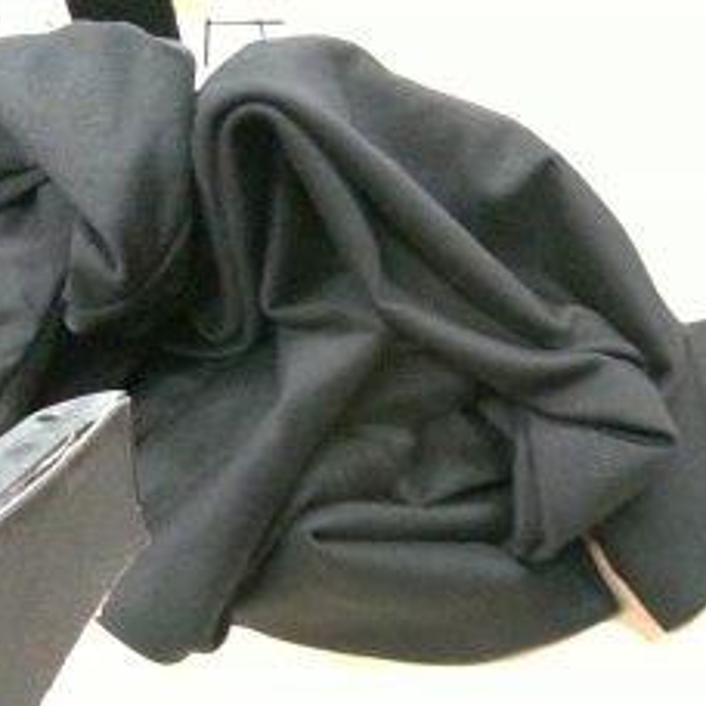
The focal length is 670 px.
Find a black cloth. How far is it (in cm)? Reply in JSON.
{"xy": [295, 249], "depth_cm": 17.3}
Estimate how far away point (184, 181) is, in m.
0.156
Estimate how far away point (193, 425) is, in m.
0.178
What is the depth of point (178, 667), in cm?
18.1
